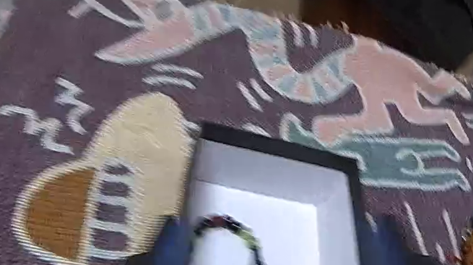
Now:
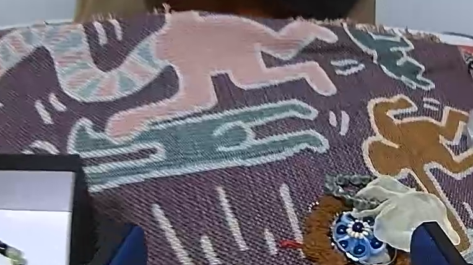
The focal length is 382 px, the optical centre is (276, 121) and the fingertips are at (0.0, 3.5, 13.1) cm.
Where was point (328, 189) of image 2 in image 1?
out of view
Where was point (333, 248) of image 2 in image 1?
out of view
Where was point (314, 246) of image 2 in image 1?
out of view
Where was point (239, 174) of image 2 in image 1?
[417, 195]
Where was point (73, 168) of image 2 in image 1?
[344, 169]
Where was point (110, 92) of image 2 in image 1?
[307, 94]
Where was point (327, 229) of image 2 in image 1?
out of view
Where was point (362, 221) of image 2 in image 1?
out of view
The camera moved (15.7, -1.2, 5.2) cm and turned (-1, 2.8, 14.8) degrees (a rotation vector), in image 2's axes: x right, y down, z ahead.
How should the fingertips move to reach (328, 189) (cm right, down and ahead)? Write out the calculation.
Same point in image 1: out of view, so can't triangulate
Estimated depth ≈ 27.6 cm
Right of the camera ≈ 3.9 cm
Down from the camera ≈ 5.0 cm
From the fingertips = (right, down, depth) − fingertips = (3.9, 5.0, 27.6) − (0.0, 3.5, 13.1) = (3.9, 1.5, 14.5) cm
Between the fingers? no
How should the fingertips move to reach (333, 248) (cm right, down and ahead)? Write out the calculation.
Same point in image 1: out of view, so can't triangulate
Estimated depth ≈ 23.6 cm
Right of the camera ≈ 3.7 cm
Down from the camera ≈ 8.2 cm
From the fingertips = (right, down, depth) − fingertips = (3.7, 8.2, 23.6) − (0.0, 3.5, 13.1) = (3.7, 4.7, 10.5) cm
Between the fingers? no
